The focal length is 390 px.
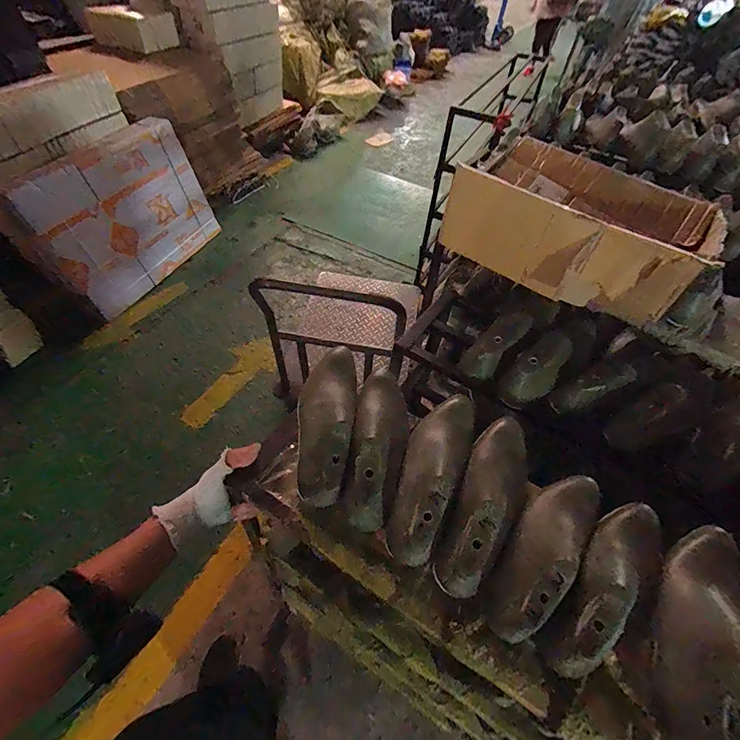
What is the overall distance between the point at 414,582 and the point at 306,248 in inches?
93.96

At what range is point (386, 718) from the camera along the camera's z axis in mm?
1126

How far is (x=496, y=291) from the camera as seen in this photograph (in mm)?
934

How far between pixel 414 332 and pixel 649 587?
0.510 meters

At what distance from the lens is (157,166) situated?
2.194 m

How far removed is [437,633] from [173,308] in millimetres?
2186

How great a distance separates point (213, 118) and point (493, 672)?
2928mm

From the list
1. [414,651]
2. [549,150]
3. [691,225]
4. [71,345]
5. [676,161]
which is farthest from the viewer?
[71,345]

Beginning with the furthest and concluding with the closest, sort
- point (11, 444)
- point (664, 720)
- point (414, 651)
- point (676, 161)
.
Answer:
point (11, 444), point (676, 161), point (414, 651), point (664, 720)

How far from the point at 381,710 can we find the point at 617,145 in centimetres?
185.1

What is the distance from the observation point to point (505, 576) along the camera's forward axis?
0.425 m

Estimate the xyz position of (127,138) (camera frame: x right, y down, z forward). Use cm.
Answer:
(-130.6, -125.0, 209.0)

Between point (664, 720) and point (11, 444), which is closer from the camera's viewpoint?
point (664, 720)

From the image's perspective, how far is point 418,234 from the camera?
8.999 ft

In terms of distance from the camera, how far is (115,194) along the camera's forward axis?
2.044 meters

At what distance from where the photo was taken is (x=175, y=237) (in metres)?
2.330

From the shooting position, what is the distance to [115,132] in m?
2.030

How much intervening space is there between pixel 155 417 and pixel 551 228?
174.0cm

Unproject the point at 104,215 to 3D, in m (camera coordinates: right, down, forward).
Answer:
(-1.382, -0.805, 2.020)

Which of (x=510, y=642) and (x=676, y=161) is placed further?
(x=676, y=161)

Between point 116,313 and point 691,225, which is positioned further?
point 116,313

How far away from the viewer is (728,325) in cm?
75.3

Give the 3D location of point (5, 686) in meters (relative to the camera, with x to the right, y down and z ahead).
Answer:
(-0.327, 0.284, 0.347)
